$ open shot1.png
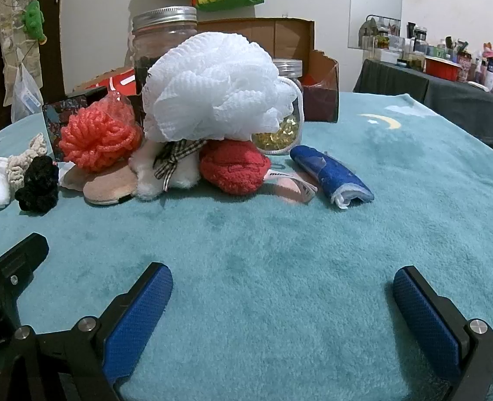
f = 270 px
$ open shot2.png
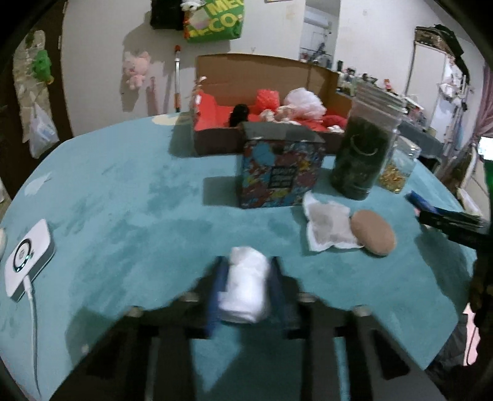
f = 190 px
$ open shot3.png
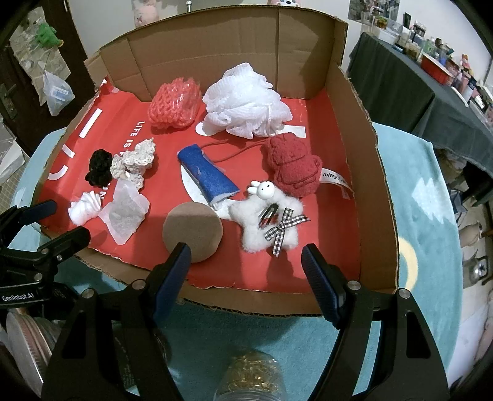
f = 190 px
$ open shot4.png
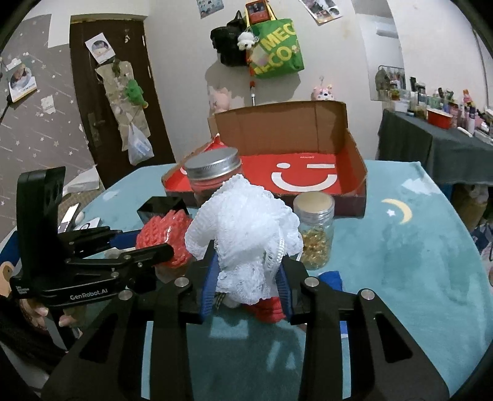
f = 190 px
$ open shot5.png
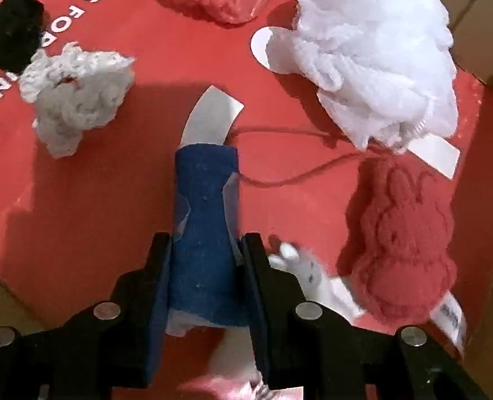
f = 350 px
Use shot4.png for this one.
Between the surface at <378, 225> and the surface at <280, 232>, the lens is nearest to the surface at <280, 232>.
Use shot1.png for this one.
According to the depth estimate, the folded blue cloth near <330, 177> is 15.6 centimeters from the camera.
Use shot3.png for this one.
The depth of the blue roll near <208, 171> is 16.9 centimeters.
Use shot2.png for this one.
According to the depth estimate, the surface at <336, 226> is 15.0 centimeters from the camera.
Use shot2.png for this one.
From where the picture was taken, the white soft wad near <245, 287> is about 9.4 centimeters away.
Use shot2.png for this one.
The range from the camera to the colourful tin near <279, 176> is 14.7 centimeters.
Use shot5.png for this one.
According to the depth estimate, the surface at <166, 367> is 13.0 centimeters from the camera.
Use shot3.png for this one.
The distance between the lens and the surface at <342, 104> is 16.0 centimeters.
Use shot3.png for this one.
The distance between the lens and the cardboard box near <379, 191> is 9.8 centimeters.
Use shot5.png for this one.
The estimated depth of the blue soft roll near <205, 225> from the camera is 11.9 centimeters.
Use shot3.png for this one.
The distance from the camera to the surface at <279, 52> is 18.4 centimeters.
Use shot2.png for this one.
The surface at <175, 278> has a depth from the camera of 11.5 centimeters.
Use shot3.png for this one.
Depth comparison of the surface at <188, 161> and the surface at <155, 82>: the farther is the surface at <155, 82>.
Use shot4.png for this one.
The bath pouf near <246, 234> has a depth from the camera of 9.6 centimeters.
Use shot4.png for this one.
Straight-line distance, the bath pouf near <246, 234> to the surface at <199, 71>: 156.1 centimeters.
